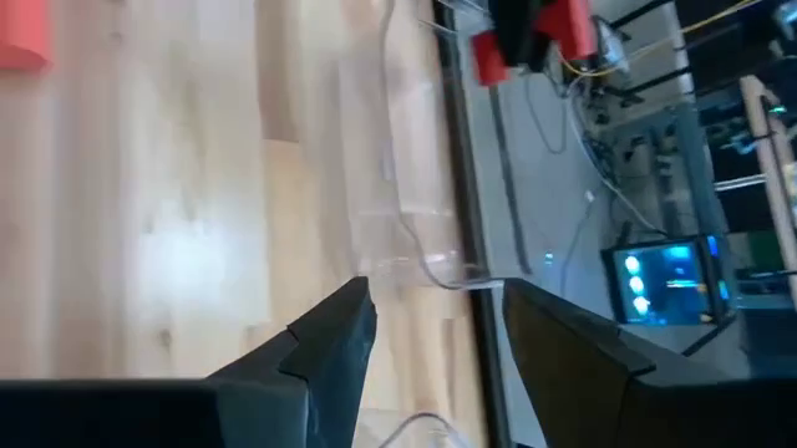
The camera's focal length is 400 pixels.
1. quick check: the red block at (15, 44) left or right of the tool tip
I'm going with left.
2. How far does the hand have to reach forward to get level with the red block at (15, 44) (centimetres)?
Approx. 14.5 cm.
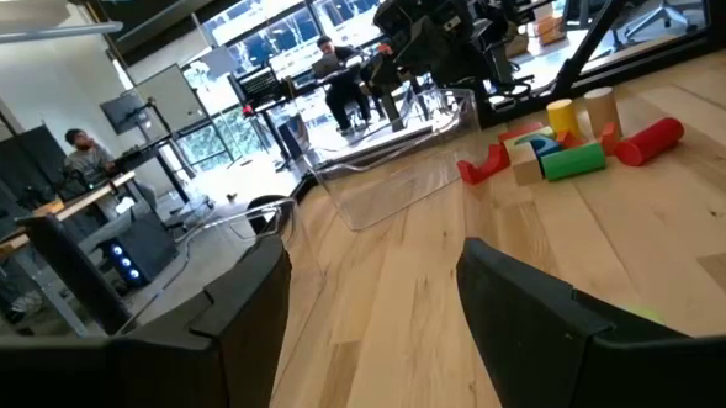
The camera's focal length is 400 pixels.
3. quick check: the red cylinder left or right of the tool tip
I'm going with right.
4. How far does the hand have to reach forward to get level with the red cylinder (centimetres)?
Approx. 29.1 cm.
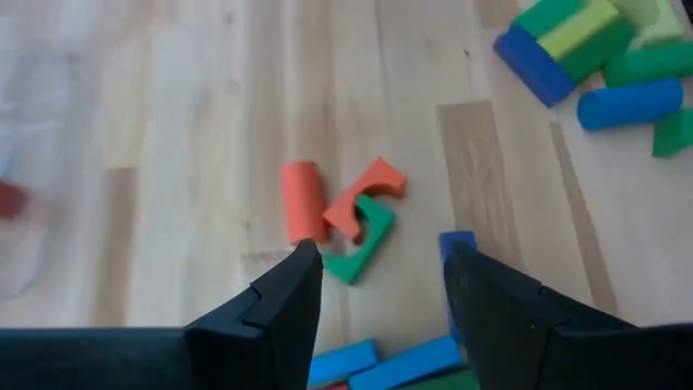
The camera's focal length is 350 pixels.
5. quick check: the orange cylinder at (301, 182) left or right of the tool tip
I'm going with left.
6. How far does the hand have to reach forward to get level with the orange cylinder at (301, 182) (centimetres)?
Approx. 15.5 cm.
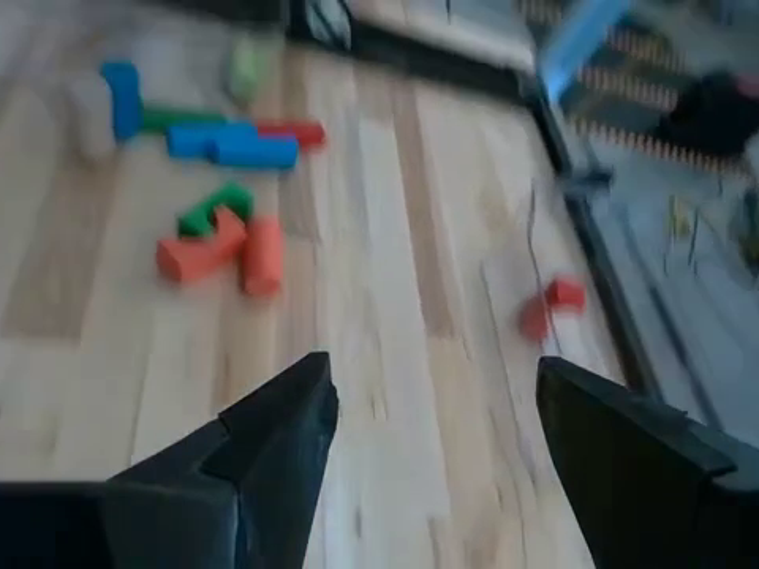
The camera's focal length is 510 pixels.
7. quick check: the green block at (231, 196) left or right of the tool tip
I'm going with left.
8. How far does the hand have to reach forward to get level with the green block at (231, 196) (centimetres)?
Approx. 32.0 cm.
